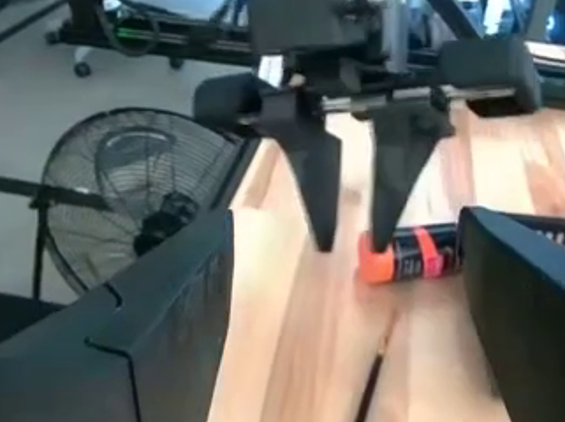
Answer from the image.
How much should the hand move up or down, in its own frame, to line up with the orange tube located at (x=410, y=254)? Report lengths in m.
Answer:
0.136 down
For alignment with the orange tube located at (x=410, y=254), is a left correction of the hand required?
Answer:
No
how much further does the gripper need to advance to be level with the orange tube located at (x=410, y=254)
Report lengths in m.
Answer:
0.218
